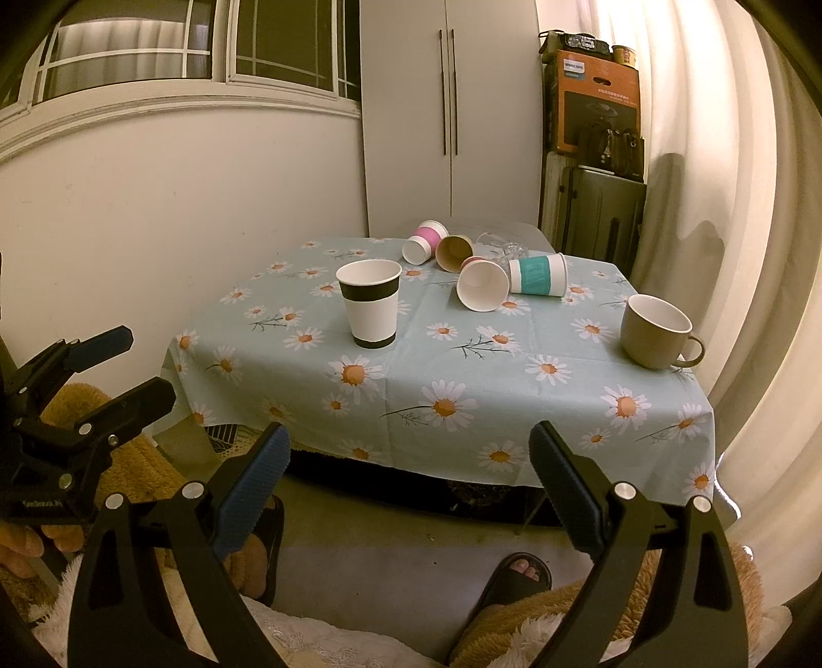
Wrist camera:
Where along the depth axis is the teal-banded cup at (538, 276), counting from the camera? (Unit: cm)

It's about 45.3 cm away.

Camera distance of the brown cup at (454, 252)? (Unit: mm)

That's 566 mm.

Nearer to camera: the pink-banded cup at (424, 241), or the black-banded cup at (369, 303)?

The black-banded cup is the nearer one.

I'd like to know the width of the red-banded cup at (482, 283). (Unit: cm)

Close to 7.6 cm.

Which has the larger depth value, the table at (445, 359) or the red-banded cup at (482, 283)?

The red-banded cup, by depth.

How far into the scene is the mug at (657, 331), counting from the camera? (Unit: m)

0.282 m or so.

